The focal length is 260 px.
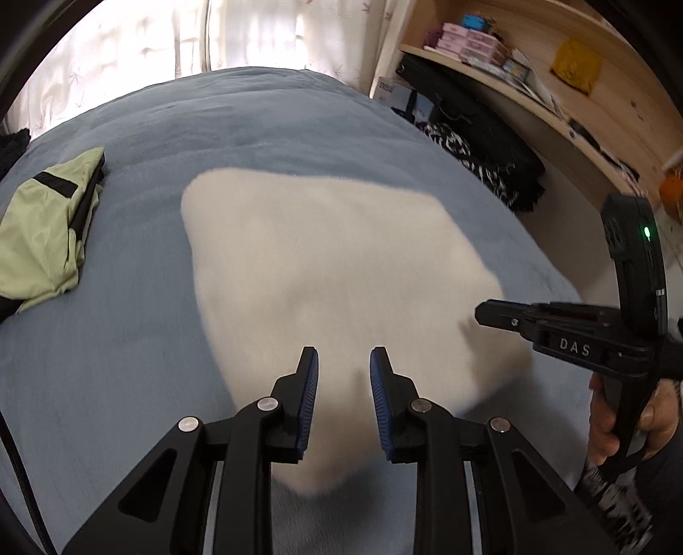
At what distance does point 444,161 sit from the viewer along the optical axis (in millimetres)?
584

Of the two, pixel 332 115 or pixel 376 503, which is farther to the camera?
pixel 332 115

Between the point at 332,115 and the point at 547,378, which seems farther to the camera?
the point at 332,115

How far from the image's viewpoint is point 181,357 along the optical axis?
0.686ft

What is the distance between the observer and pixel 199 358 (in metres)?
0.21

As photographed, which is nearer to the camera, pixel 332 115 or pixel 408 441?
pixel 408 441

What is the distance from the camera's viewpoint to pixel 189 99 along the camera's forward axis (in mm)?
542

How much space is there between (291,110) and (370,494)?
76.9cm

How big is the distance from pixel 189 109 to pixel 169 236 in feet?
1.65

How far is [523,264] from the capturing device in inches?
16.19

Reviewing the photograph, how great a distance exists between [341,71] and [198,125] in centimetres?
85.1

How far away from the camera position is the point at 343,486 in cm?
17.4

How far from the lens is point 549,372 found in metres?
0.28

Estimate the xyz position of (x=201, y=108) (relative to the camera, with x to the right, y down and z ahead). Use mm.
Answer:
(-371, -483, 507)

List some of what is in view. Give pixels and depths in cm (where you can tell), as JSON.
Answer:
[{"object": "bed", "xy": [278, 124], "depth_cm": 50.8}, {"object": "cream fleece garment", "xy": [325, 273]}, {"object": "light green jacket", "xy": [47, 231]}]

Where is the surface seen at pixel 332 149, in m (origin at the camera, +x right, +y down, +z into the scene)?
(-0.015, -0.286, 0.486)

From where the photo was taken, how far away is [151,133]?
0.42 meters

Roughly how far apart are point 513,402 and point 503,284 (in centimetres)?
19.9
